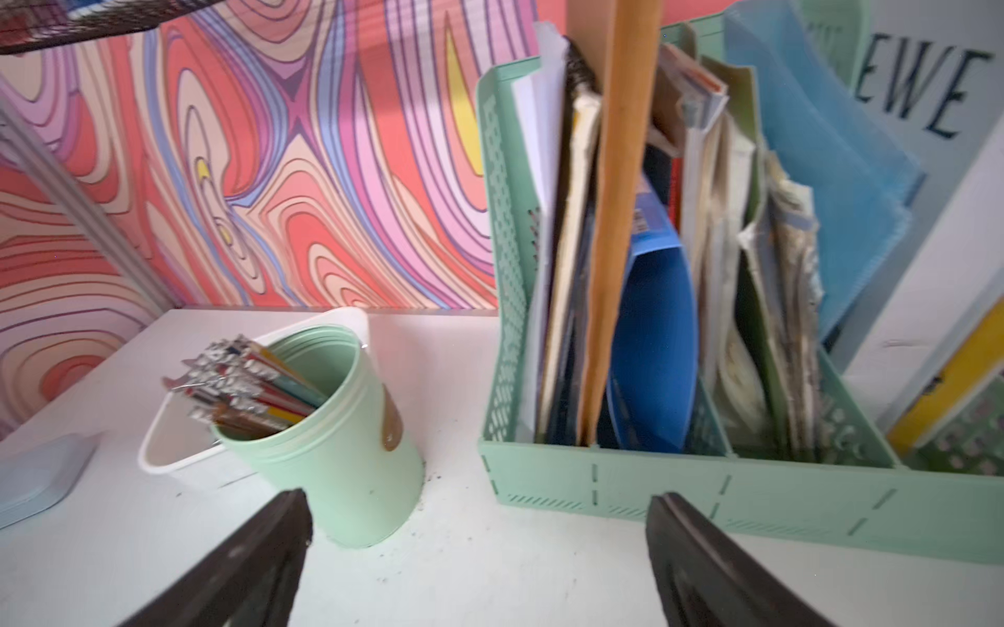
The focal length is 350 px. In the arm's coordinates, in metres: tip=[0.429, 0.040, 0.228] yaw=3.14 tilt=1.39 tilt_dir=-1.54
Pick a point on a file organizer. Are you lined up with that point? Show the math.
File organizer: pixel (706, 484)
Spot straight below the gripper: below the picture
Gap right in the picture ≈ 0.118 m
Gap up in the picture ≈ 0.075 m
Picture right, in the arm's axes = (cos(yaw), sin(yaw)) = (cos(3.14), sin(3.14)) = (-1.000, 0.002)
Picture up, in the arm's axes = (-sin(yaw), cos(yaw)) = (-0.002, -1.000)
Move = gap right × picture right + gap up × picture up = 0.118 × (-1.000, 0.002) + 0.075 × (-0.002, -1.000) = (-0.118, -0.075) m
Goal = tip + move = (0.429, 0.040) + (-0.118, -0.075) = (0.311, -0.035) m
Length of the move = √((-0.118)² + (-0.075)²) = 0.140 m
Lined up (within 0.02 m)? 0.140 ≥ 0.02, so no
